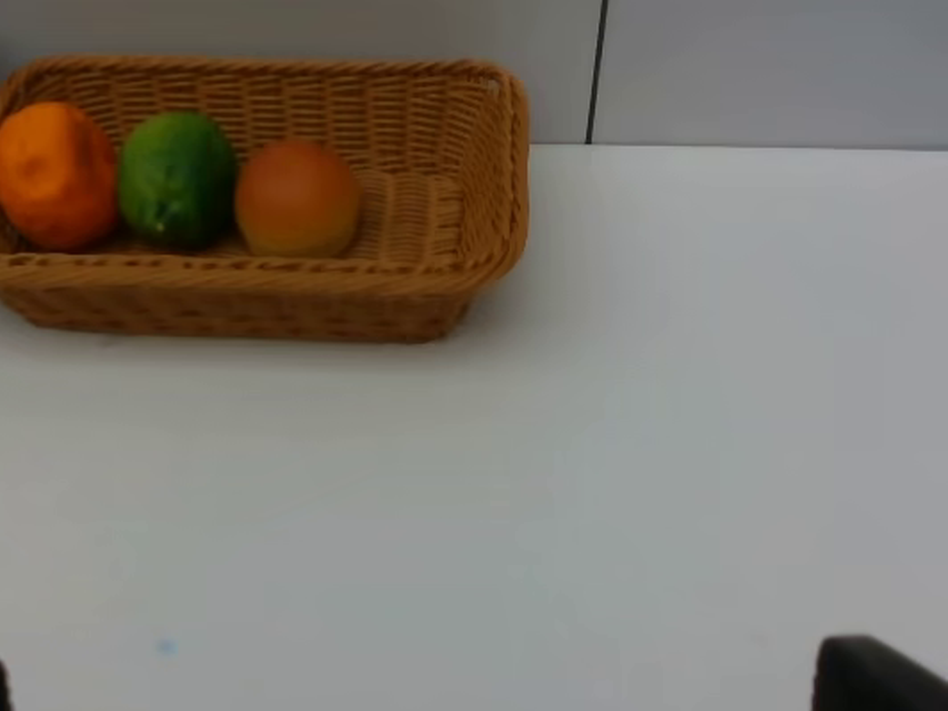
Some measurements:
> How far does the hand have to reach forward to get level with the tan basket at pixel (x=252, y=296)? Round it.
16 inches
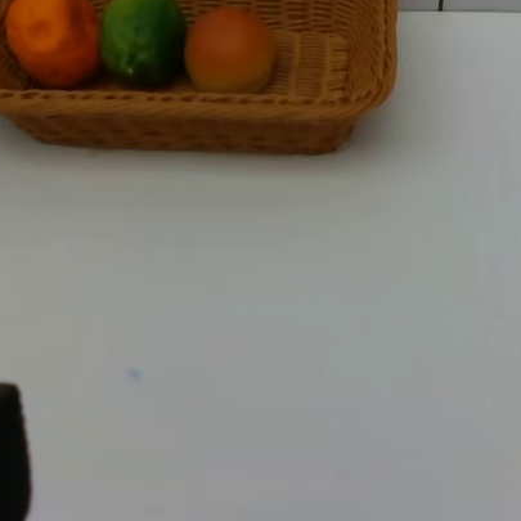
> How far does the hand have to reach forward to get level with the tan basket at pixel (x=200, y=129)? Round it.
16 inches
